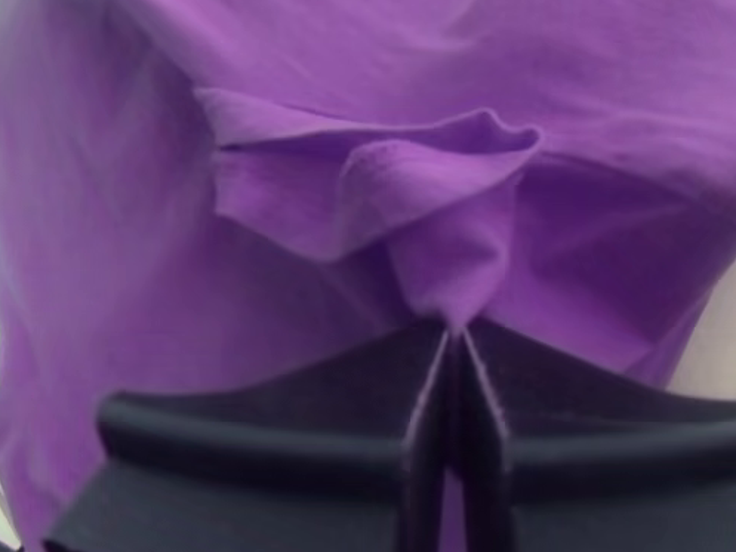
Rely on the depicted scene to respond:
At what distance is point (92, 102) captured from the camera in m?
0.221

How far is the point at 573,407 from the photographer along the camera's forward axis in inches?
2.00

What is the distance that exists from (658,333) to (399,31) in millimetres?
125

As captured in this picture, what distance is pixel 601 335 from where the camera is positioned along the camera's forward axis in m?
0.127

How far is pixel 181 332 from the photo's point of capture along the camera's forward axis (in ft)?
0.614

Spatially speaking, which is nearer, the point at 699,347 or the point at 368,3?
the point at 699,347

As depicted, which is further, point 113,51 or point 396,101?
point 113,51

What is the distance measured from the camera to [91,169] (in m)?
0.217

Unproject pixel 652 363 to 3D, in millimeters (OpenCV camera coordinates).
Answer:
(79, 28, 128)

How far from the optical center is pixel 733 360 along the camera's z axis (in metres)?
0.125

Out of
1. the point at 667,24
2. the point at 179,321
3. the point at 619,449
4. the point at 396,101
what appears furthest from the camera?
the point at 179,321

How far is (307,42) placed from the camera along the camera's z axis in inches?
6.47

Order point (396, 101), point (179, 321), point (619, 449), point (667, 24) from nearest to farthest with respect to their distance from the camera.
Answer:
point (619, 449) → point (667, 24) → point (396, 101) → point (179, 321)

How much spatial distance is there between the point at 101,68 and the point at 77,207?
0.071m

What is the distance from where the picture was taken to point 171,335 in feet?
0.620

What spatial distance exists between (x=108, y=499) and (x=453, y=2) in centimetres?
16.4

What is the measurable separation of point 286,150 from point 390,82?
0.040 meters

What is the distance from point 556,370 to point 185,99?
0.182 meters

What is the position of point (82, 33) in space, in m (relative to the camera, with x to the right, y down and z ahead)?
(-0.167, -0.123, 0.228)

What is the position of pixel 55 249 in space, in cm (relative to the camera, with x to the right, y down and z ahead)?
(-15.9, -0.6, 22.2)

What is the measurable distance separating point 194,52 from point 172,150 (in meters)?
0.041

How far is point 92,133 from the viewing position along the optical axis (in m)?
0.218

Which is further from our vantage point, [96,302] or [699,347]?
[96,302]
